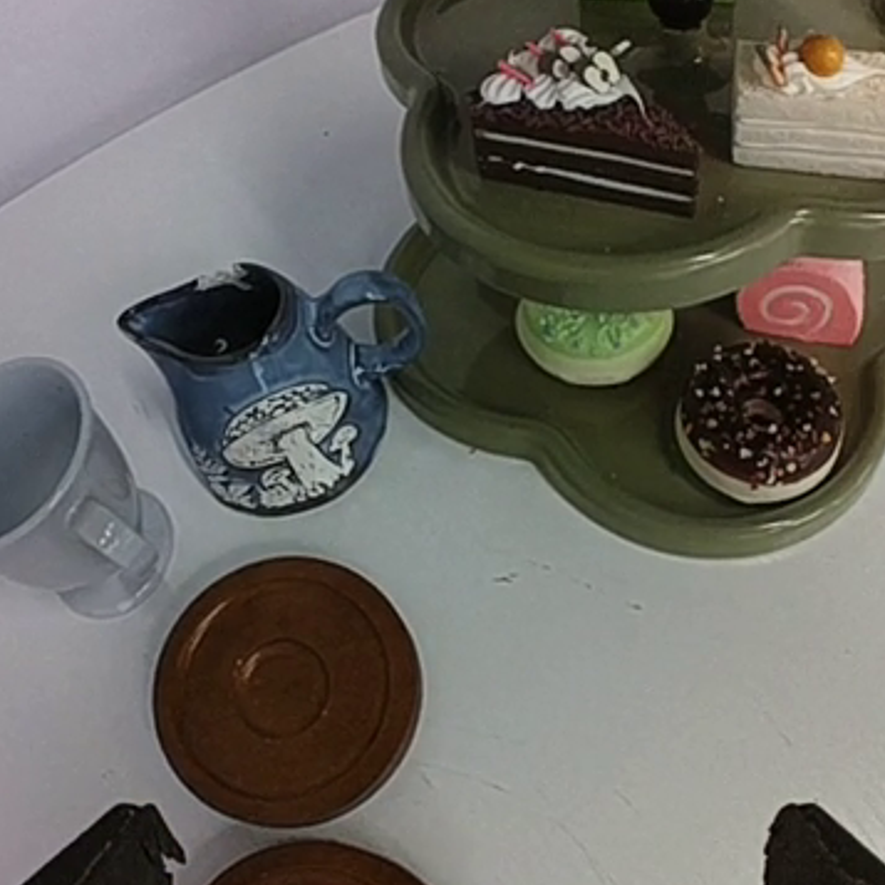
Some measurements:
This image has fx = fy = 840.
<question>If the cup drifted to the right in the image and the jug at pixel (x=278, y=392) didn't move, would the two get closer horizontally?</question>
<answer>Yes</answer>
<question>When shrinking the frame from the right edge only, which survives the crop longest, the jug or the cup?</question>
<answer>The cup</answer>
